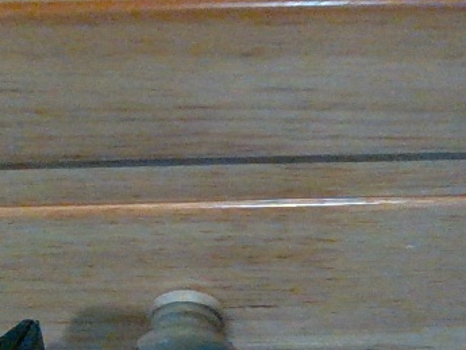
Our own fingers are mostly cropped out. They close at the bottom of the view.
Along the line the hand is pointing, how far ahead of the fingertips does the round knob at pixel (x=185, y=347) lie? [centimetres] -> 1.1 cm
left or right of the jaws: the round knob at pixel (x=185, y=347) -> left
